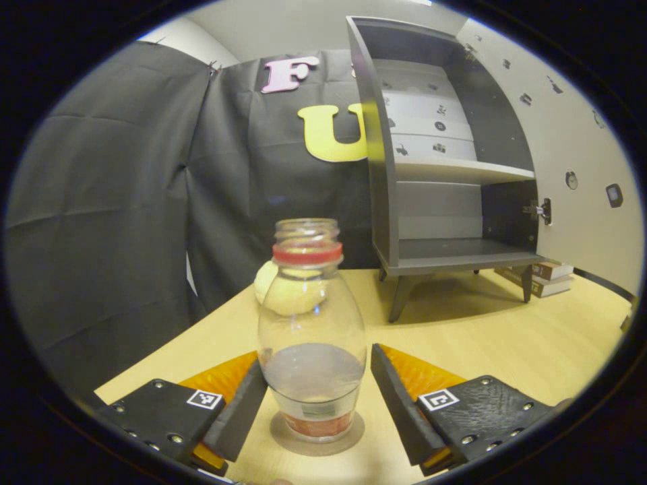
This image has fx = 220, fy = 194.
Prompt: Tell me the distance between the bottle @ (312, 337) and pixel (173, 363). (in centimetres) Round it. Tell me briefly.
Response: Straight line: 34cm.

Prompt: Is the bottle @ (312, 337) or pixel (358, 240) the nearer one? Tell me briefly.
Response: The bottle @ (312, 337) is closer to the camera.

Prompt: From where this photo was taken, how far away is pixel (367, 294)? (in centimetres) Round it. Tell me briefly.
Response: 54cm.

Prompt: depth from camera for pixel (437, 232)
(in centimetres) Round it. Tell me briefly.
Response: The camera is 59cm from pixel (437, 232).

